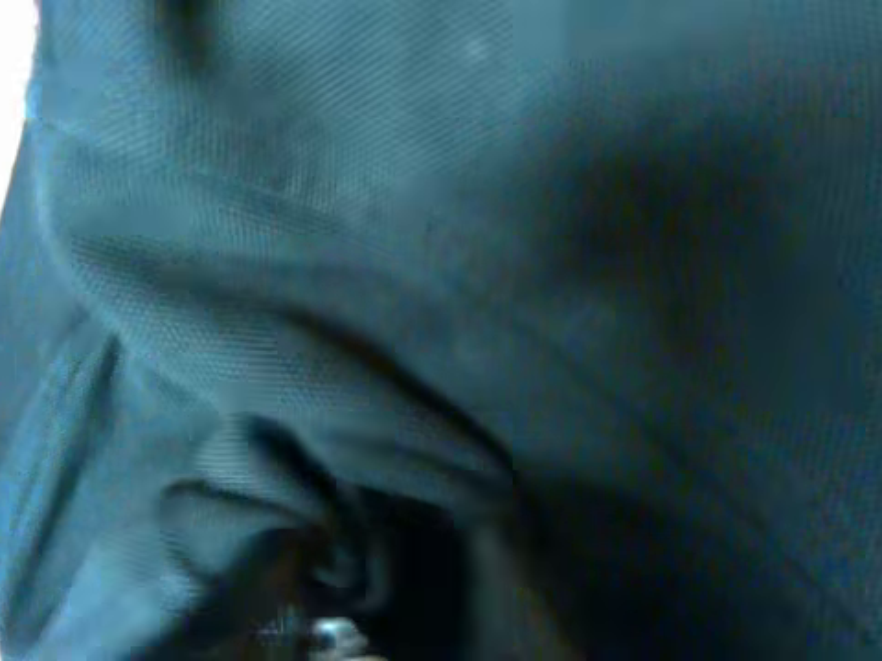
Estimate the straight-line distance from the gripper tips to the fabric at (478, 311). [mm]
It's 40 mm.

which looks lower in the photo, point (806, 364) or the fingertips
The fingertips are lower in the photo.

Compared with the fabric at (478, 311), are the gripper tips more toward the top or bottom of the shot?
The gripper tips are closer to the bottom edge than the fabric at (478, 311).

